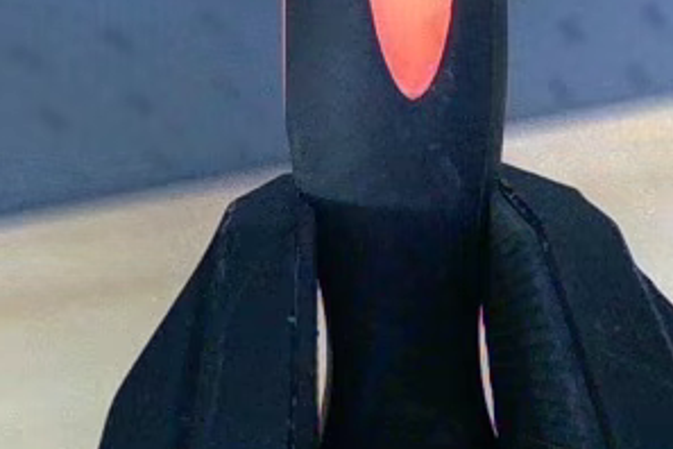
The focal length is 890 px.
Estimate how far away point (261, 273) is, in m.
0.077
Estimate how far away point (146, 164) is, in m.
0.284
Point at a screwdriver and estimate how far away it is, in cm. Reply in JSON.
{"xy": [395, 91], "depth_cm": 8.6}
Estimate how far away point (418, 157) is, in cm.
8.6
